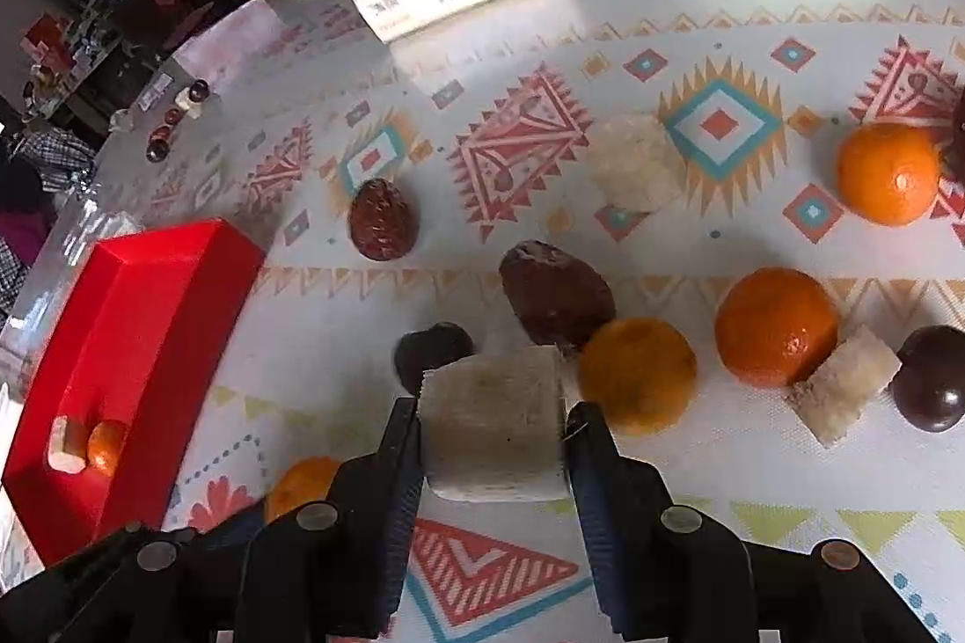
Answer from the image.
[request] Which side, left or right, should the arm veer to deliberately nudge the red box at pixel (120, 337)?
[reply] left
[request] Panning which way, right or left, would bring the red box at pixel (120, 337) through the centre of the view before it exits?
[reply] left
